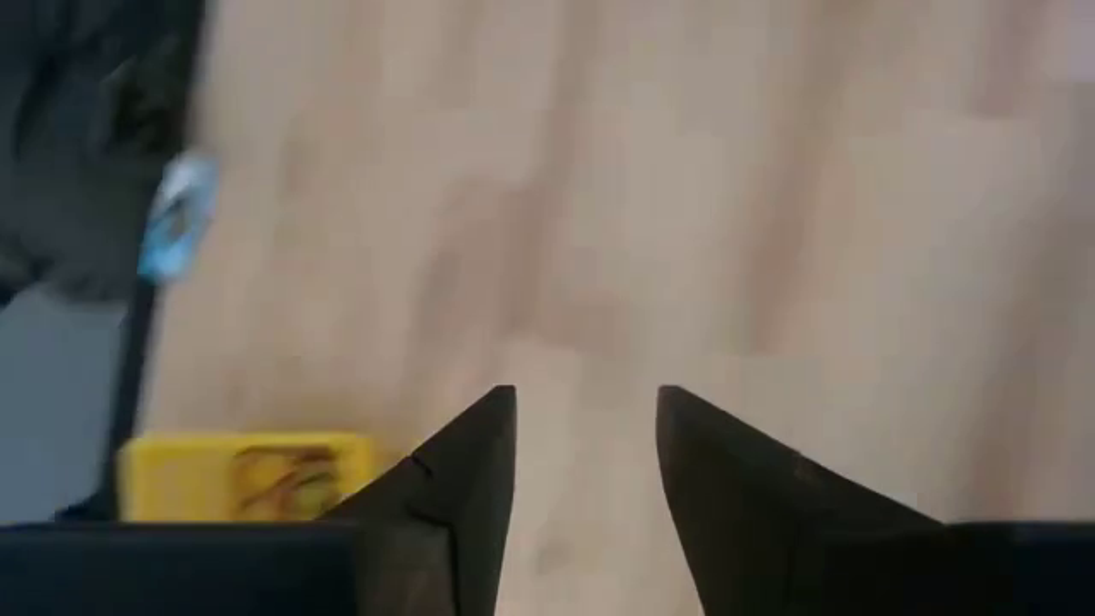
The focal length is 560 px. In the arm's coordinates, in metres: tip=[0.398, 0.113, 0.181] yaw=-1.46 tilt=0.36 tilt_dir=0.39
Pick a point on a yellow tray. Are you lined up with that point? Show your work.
Yellow tray: at (199, 478)
Spot straight below the gripper: (600, 341)
Offset right in the picture ~ -0.207 m
Offset up in the picture ~ -0.071 m
Picture right, in the arm's axes = (cos(yaw), sin(yaw)) = (cos(-1.46), sin(-1.46)) = (0.111, -0.994)
Picture up, in the arm's axes = (-sin(yaw), cos(yaw)) = (0.994, 0.111)
Move = offset right * picture right + offset up * picture up = -0.207 * (0.111, -0.994) + (-0.071) * (0.994, 0.111) = (-0.094, 0.198) m
Goal = tip + move = (0.398, 0.113) + (-0.094, 0.198) = (0.304, 0.311) m
Length of the move = sqrt((-0.094)**2 + 0.198**2) = 0.219 m
Lined up (within 0.02 m)? 0.219 >= 0.02, so no
